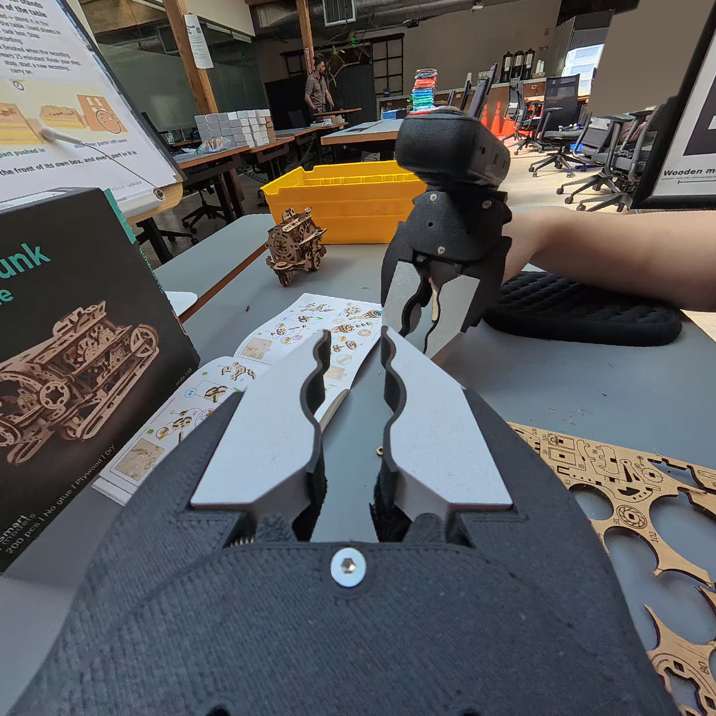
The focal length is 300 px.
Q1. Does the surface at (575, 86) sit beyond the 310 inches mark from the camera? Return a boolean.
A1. False

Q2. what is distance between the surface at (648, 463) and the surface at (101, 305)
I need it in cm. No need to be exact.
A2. 39 centimetres

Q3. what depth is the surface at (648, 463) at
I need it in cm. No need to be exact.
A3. 19 centimetres or so.

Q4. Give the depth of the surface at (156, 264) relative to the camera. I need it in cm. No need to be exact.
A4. The surface at (156, 264) sits about 277 centimetres away.

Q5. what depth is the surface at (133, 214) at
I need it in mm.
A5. It's about 320 millimetres away.

